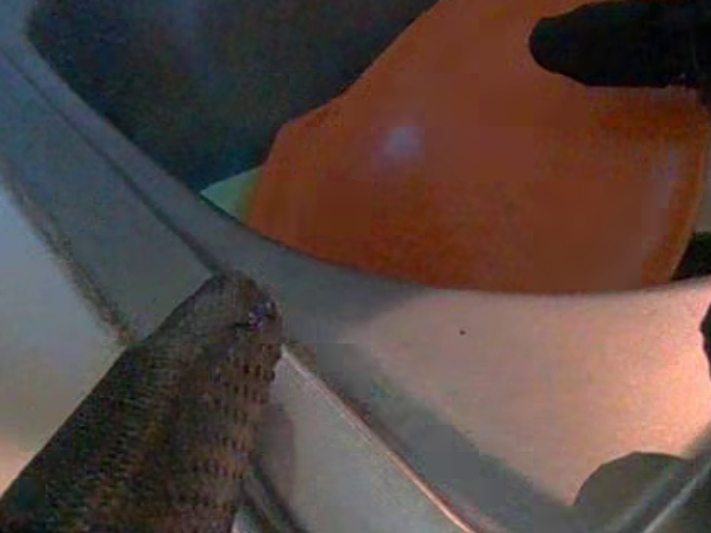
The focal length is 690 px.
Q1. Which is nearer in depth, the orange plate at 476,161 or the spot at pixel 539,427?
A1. Closer: the spot at pixel 539,427

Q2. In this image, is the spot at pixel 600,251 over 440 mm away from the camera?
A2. Nope

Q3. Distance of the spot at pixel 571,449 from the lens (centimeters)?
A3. 10.7 cm.

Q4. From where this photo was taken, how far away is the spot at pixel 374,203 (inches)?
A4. I'd say 11.9 in.

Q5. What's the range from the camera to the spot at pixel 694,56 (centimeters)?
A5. It's about 21.6 cm away.

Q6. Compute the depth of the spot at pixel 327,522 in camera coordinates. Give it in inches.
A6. I'd estimate 4.0 in.

